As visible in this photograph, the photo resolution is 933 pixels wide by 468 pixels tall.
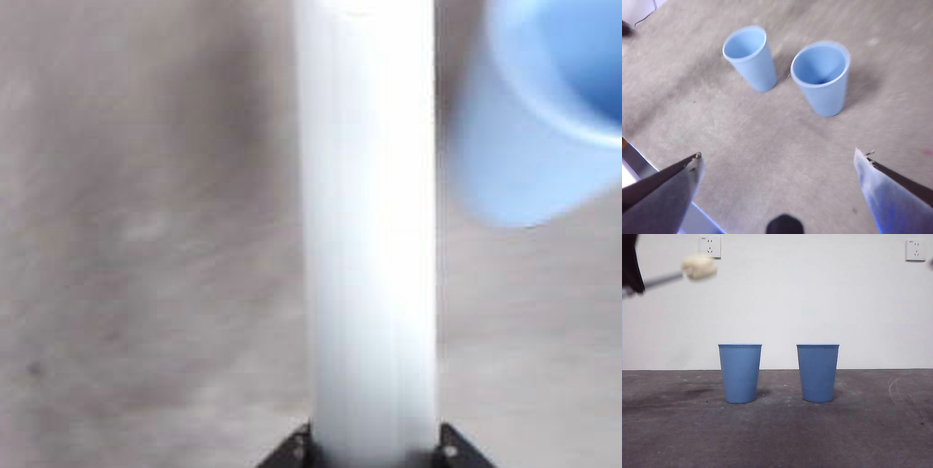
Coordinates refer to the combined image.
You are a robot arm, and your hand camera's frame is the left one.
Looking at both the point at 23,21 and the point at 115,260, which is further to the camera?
the point at 23,21

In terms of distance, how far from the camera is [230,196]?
1.096 ft

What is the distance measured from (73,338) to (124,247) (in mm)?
39

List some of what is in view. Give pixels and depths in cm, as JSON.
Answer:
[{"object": "cup brush", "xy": [362, 174], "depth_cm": 11.0}]

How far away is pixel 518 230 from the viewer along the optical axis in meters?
0.341

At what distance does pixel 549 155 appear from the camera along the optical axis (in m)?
0.263

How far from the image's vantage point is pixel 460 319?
1.072 feet

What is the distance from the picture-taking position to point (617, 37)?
30.3 centimetres

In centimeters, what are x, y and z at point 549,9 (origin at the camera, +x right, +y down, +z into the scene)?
(8.4, -7.9, 29.2)

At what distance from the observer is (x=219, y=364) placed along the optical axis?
31.2 cm

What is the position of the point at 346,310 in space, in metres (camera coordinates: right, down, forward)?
(0.005, 0.010, 0.112)

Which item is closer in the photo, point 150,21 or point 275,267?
point 275,267

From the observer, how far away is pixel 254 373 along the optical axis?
1.022ft

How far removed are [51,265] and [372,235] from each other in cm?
23.3

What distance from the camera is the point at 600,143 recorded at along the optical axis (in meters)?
0.239

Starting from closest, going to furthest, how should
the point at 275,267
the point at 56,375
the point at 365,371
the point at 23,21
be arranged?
the point at 365,371 < the point at 56,375 < the point at 275,267 < the point at 23,21

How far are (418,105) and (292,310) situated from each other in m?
0.216

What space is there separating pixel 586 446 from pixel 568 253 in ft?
0.262
